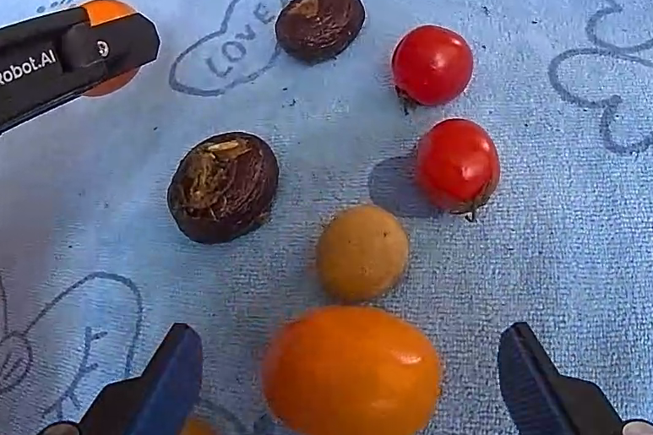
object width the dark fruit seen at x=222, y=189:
4.1cm
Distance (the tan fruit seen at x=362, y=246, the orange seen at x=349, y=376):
4.0cm
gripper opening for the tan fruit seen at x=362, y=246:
2.7cm
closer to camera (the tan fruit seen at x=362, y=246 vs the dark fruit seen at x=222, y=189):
the tan fruit
